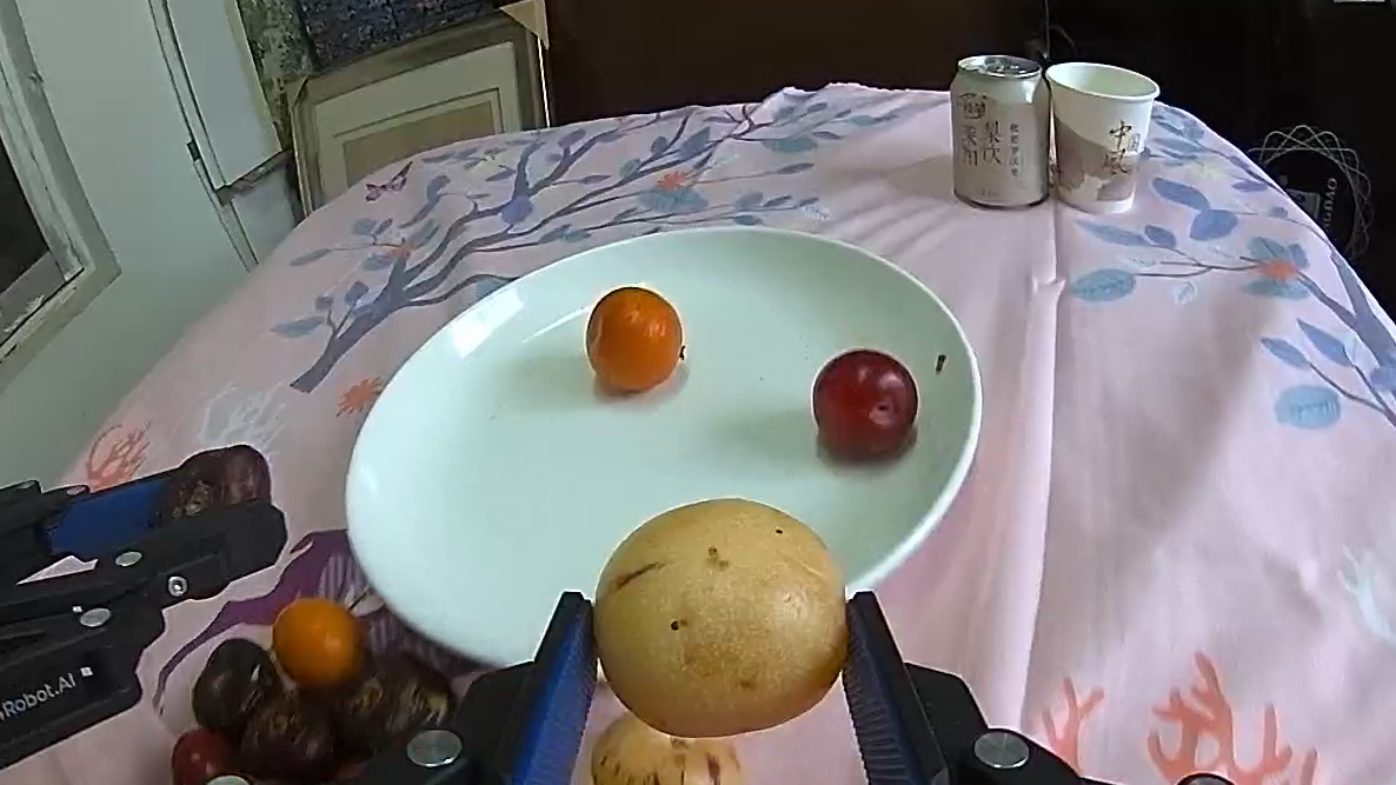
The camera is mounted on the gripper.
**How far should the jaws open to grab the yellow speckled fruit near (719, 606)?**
4.0 cm

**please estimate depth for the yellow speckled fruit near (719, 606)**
10.6 cm

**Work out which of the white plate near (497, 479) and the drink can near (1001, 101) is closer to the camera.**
The white plate

